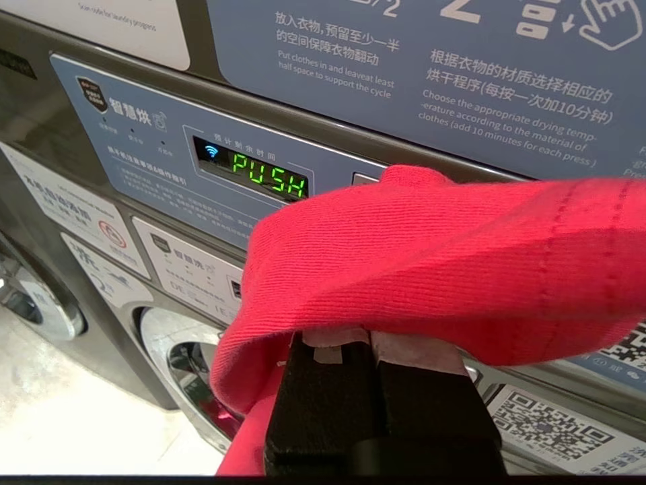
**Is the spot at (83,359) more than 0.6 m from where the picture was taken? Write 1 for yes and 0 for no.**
1

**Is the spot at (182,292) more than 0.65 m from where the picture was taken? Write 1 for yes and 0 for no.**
0

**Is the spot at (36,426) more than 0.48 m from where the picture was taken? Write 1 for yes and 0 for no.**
1

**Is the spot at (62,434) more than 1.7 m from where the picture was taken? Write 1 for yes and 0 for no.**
0

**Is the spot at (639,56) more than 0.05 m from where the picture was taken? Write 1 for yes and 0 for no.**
1

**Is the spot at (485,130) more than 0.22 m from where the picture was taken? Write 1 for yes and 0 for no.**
0

